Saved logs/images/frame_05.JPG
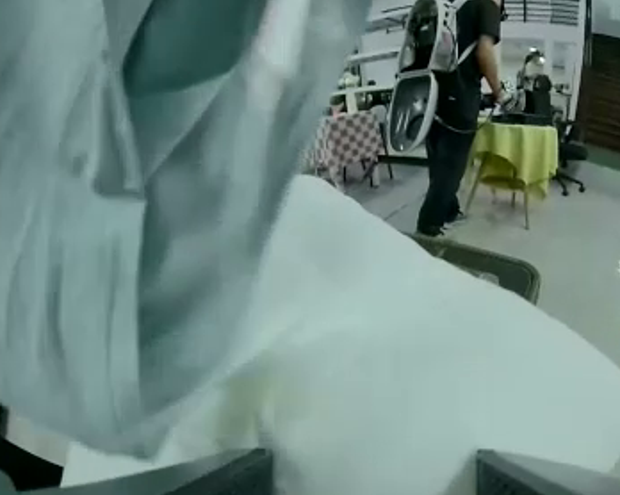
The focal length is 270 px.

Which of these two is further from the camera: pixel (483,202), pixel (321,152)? Pixel (321,152) is the farther one.
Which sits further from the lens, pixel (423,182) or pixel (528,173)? Pixel (423,182) lies farther out.
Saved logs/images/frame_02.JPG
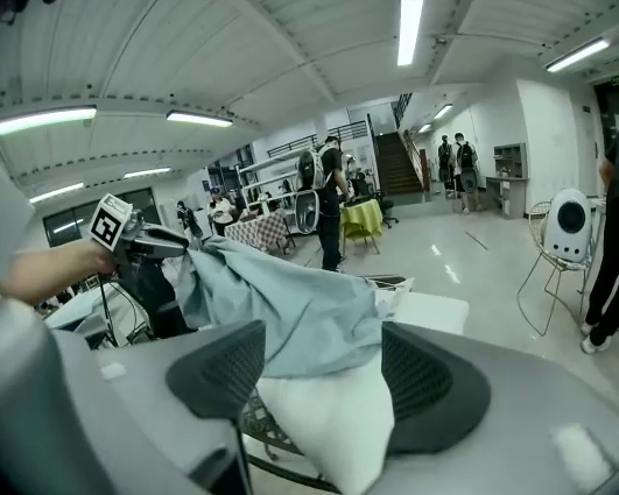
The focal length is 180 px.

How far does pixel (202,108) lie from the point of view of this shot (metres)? About 2.30 m from the camera.
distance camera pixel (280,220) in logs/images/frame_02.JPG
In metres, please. 3.01 m.
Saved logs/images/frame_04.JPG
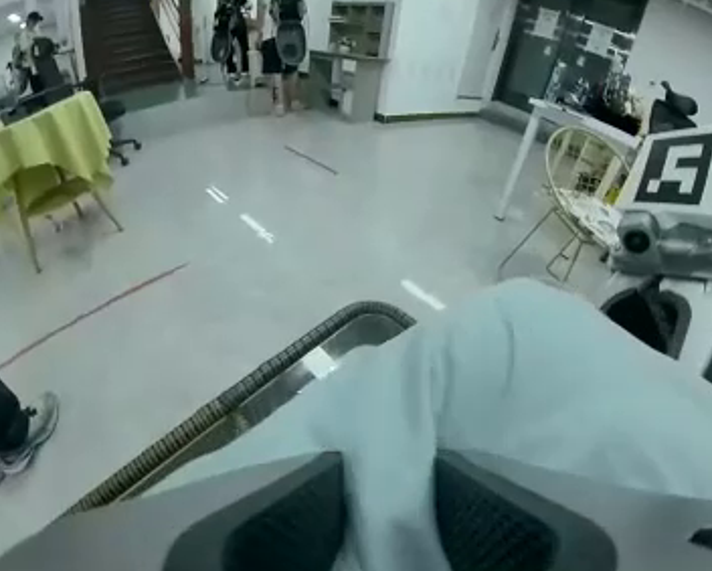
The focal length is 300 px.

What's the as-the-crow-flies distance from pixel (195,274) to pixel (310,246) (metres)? About 0.54 m apart.
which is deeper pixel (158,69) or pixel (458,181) Farther: pixel (158,69)
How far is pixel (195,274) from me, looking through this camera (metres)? Estimated at 1.29 m.
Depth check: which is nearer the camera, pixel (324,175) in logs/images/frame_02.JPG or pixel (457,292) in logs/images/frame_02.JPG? Pixel (457,292) in logs/images/frame_02.JPG is nearer.
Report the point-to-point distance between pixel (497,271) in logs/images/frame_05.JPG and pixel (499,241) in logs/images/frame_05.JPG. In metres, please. 1.56 m
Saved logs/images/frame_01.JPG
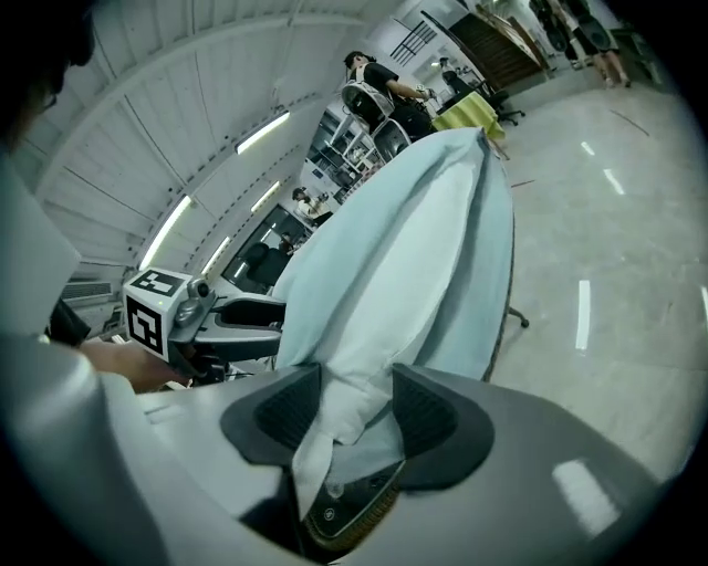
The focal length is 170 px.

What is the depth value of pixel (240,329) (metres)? The camera is 0.15 m from pixel (240,329).
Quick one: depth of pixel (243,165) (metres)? Its depth is about 2.74 m.
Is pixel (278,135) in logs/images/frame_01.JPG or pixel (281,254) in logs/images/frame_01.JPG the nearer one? The nearer one is pixel (281,254) in logs/images/frame_01.JPG.
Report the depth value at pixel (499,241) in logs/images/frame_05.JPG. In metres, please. Looks like 1.56 m.
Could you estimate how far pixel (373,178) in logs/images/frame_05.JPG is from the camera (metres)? That's 2.92 m.
